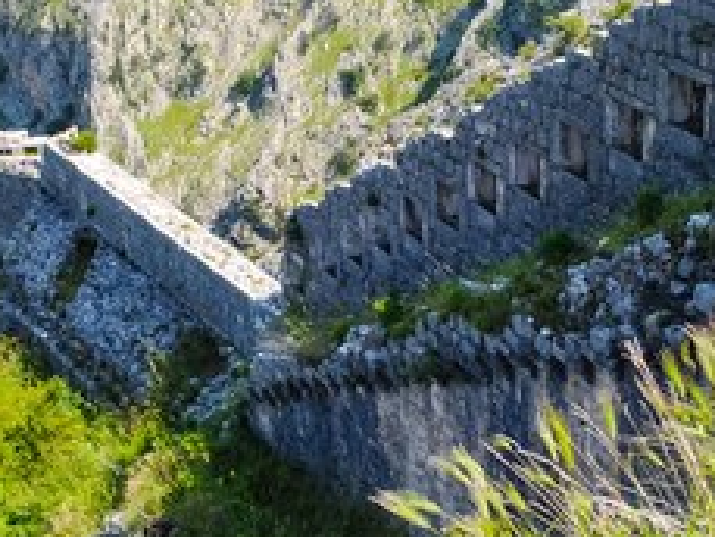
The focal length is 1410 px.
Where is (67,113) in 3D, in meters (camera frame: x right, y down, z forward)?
(-16.24, -8.65, 78.15)

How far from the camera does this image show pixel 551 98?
1283 centimetres

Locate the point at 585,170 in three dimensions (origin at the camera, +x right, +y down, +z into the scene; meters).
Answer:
(2.03, -0.88, 12.61)

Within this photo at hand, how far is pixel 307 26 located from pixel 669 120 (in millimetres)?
61665

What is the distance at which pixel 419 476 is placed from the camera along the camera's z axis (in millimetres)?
11666

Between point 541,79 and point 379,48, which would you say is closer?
point 541,79

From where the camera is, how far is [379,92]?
6717 cm

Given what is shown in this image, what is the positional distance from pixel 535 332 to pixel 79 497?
7118mm

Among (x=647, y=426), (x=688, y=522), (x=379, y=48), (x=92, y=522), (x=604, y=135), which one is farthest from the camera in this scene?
(x=379, y=48)

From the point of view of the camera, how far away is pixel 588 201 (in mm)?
12493

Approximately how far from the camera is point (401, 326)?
11.7 m

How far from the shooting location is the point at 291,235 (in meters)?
16.9

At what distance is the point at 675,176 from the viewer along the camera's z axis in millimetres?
11567

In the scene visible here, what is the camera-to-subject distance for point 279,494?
1341 centimetres

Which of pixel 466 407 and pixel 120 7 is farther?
pixel 120 7

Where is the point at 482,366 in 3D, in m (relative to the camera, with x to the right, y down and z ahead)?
(0.92, 0.72, 10.46)

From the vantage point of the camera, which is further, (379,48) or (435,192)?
(379,48)

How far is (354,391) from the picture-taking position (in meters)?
12.4

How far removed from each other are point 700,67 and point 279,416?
538 centimetres

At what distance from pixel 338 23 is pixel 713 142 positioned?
6134cm

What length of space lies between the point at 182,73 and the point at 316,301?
198ft

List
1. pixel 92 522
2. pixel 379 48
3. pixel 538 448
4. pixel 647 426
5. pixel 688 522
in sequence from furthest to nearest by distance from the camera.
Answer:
1. pixel 379 48
2. pixel 92 522
3. pixel 538 448
4. pixel 647 426
5. pixel 688 522

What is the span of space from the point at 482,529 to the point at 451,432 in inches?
234
